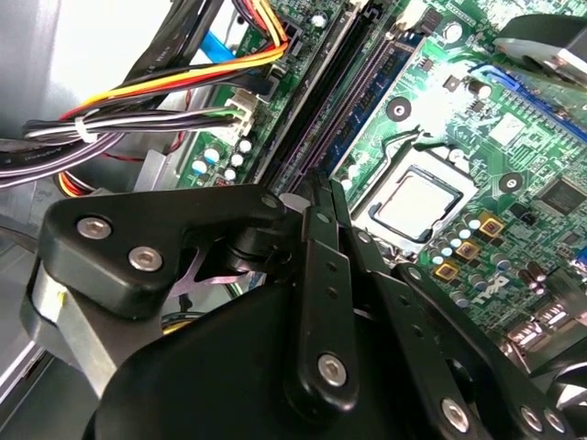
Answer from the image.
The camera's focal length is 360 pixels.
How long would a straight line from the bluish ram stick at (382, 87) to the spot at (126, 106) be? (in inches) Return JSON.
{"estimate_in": 4.4}
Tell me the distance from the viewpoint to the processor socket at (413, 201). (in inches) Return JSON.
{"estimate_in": 7.7}
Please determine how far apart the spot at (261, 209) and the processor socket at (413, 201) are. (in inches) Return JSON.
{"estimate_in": 4.4}
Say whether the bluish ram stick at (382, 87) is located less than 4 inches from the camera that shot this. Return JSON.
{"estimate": false}
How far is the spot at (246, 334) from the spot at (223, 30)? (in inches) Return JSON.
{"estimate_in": 5.9}
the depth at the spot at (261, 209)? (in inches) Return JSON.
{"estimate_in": 4.5}
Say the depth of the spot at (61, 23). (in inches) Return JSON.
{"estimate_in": 7.2}
